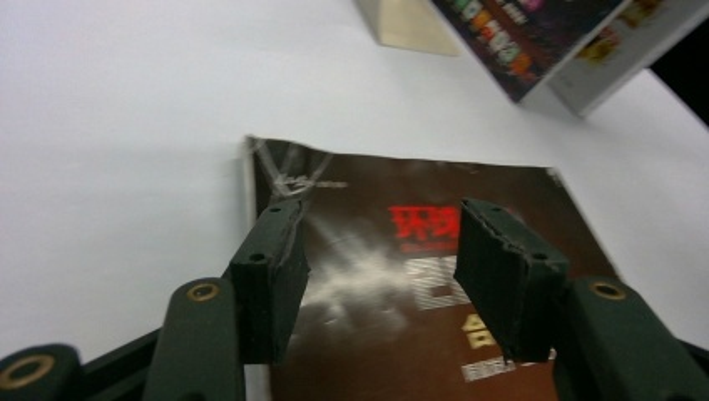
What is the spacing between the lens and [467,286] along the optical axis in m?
0.10

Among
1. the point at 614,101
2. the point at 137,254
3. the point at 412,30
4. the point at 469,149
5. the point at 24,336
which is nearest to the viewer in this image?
the point at 24,336

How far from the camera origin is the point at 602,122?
34.5 cm

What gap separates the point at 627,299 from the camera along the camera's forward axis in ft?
0.21

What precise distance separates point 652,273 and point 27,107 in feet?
1.14

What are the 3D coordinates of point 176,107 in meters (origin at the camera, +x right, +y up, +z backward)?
(-0.082, 0.043, -0.166)

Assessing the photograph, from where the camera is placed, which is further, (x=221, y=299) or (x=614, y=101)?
(x=614, y=101)

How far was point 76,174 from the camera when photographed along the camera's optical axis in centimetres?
13.2

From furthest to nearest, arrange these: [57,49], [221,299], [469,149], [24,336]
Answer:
1. [469,149]
2. [57,49]
3. [24,336]
4. [221,299]

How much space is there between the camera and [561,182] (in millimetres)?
250

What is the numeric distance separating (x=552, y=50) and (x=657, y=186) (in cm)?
15.9

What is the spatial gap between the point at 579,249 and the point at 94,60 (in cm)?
27.5

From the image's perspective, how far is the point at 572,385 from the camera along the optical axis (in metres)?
0.06

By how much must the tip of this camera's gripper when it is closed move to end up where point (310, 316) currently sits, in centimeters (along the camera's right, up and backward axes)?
(-2.5, -3.4, -1.6)

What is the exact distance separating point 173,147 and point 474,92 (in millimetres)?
221

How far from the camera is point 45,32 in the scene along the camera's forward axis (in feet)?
0.53

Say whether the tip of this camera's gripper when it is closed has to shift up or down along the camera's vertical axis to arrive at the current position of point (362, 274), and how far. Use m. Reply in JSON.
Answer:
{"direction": "down", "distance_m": 0.023}

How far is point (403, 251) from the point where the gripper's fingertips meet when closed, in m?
0.05

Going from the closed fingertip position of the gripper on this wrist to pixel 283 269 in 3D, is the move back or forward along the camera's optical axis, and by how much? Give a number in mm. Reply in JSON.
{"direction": "back", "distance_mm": 37}

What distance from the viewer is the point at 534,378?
15.3 centimetres

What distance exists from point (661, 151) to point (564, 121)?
0.446ft

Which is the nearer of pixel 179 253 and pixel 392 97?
pixel 179 253

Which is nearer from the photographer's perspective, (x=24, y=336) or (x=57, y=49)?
(x=24, y=336)

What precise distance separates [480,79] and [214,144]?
22.7cm

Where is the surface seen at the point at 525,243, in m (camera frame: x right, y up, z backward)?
(0.037, -0.009, -0.077)

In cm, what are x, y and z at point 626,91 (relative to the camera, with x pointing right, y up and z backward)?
(32.3, 13.0, -42.6)

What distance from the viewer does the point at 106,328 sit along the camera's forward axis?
109mm
